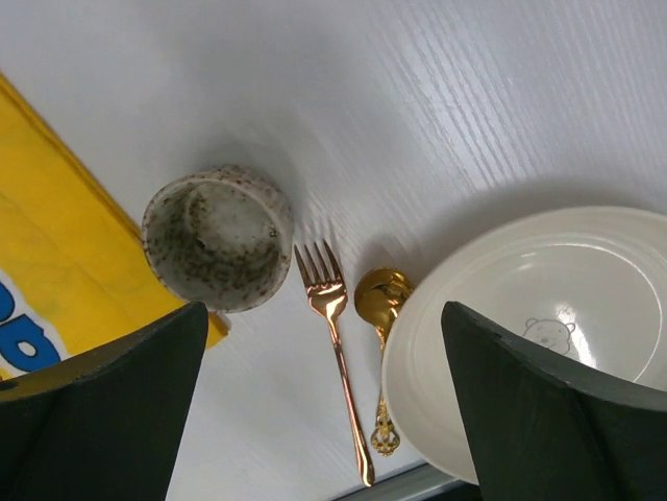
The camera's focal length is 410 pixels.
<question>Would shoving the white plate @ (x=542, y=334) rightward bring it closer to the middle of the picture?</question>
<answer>no</answer>
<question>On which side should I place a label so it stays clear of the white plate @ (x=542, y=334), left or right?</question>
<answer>left</answer>
